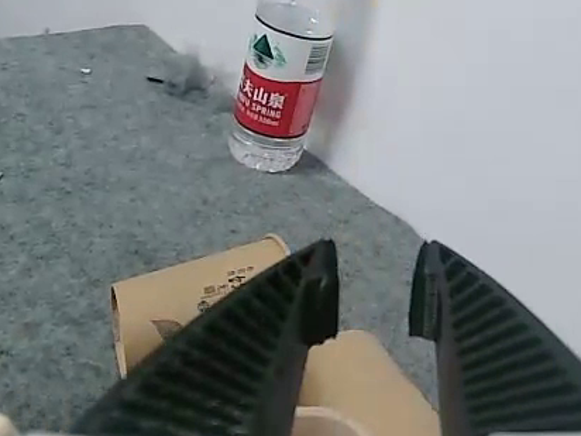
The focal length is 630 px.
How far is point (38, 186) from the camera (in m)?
0.454
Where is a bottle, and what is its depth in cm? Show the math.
Position in the image: (284, 47)
Endpoints: (254, 18), (333, 36)
Apparent span = √((333 - 254)² + (36 - 18)²) = 81 px
Real span ≈ 6.4 cm
Distance from the camera = focal length × real span / apparent span = 630 × 6.4 / 81 = 49.8 cm
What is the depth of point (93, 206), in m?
0.452
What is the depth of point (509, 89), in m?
0.473
